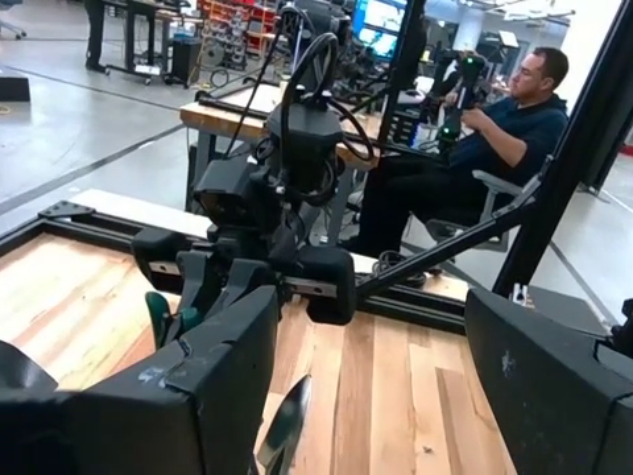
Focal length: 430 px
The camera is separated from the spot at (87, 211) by 0.7 m.
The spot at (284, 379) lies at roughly 0.5 m from the camera.
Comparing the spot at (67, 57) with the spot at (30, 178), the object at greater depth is the spot at (67, 57).
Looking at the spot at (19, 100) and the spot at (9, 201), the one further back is the spot at (19, 100).
